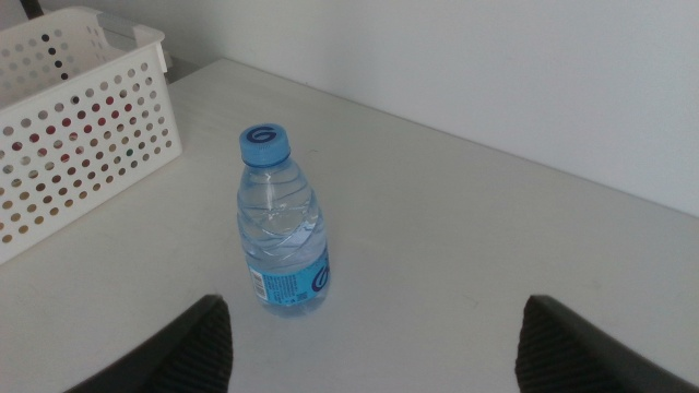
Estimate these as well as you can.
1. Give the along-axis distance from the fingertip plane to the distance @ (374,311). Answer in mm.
247 mm along the approach axis.
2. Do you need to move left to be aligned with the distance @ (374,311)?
No.
